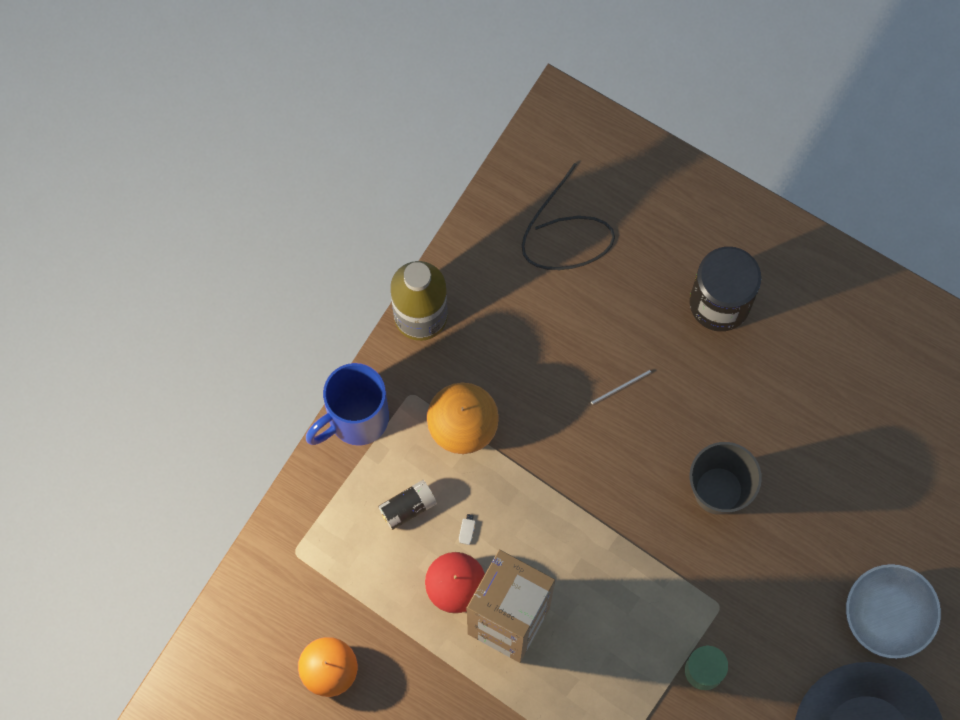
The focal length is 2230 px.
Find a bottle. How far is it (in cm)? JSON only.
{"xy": [419, 300], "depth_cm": 255.0}
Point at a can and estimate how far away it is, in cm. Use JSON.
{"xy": [725, 288], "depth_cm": 257.5}
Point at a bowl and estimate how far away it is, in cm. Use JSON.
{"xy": [893, 611], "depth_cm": 258.3}
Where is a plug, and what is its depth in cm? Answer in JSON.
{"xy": [467, 530], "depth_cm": 260.3}
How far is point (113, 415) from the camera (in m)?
3.270
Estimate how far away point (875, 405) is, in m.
2.652
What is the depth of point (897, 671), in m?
2.553
